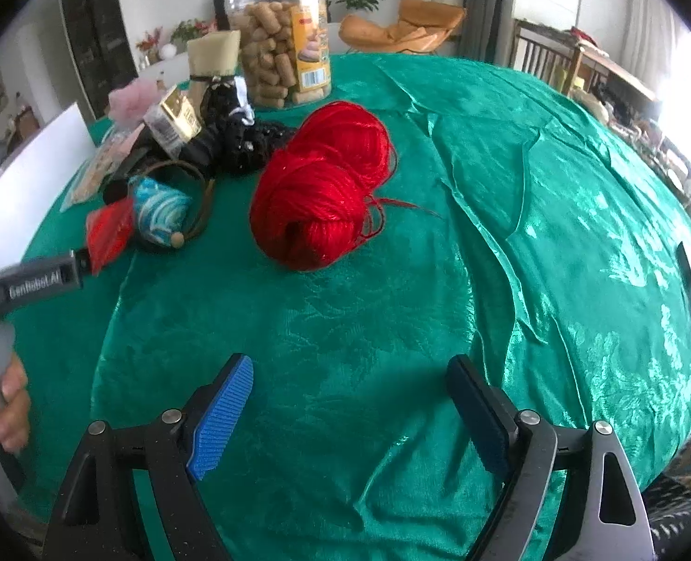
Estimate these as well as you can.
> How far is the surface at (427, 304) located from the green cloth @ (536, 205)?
The straight-line distance between the surface at (427, 304) and the green cloth @ (536, 205) is 12.6cm.
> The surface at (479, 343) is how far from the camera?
The surface at (479, 343) lies at roughly 11.7cm from the camera.
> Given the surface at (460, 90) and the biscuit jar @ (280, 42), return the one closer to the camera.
Between the surface at (460, 90) and the biscuit jar @ (280, 42), the one that comes first in depth is the biscuit jar @ (280, 42).
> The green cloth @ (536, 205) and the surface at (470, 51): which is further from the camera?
Comparing how far the green cloth @ (536, 205) and the surface at (470, 51) are from the camera, the farther is the surface at (470, 51).
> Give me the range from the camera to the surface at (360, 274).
The surface at (360, 274) sits 14.0cm from the camera.
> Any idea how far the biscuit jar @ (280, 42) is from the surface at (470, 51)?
The vector from the biscuit jar @ (280, 42) to the surface at (470, 51) has a length of 242.8cm.
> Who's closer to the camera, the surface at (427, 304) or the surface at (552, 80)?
For the surface at (427, 304) versus the surface at (552, 80), closer to the camera is the surface at (427, 304).
